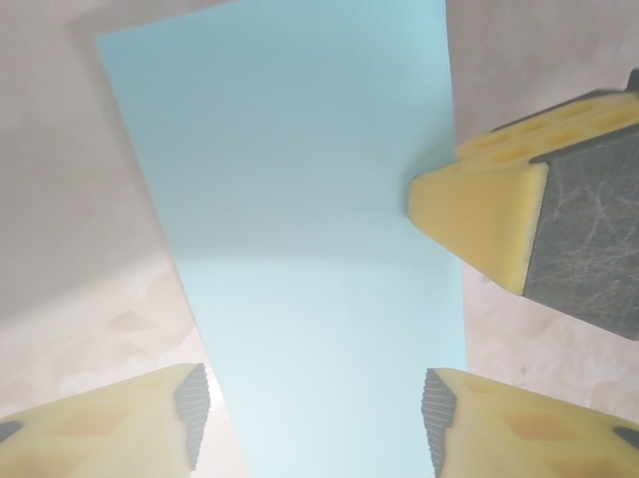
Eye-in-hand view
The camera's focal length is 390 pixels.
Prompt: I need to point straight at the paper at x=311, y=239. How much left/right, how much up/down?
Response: 2 millimetres left, then 14 millimetres up.

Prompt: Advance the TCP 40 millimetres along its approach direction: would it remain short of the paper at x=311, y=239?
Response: Yes.

